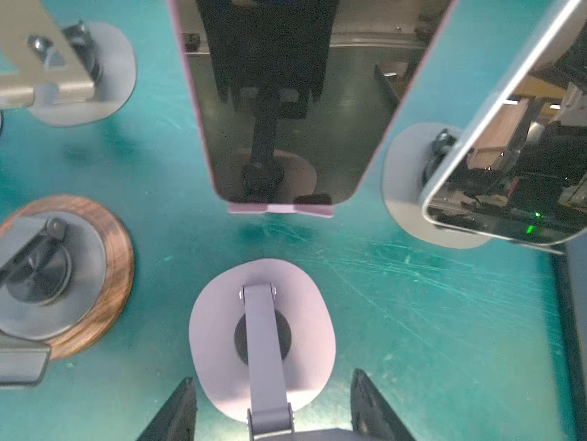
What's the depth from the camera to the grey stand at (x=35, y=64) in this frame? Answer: Approximately 129 mm.
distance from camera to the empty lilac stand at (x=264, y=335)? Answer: The camera is 114 mm from the empty lilac stand at (x=264, y=335).
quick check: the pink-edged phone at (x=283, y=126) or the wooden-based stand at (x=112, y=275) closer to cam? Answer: It looks like the pink-edged phone is nearer.
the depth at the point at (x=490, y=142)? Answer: Around 90 mm.
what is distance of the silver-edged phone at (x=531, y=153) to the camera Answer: Its depth is about 91 mm.
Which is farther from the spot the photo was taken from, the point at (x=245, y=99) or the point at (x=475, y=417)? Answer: The point at (x=475, y=417) is more distant.
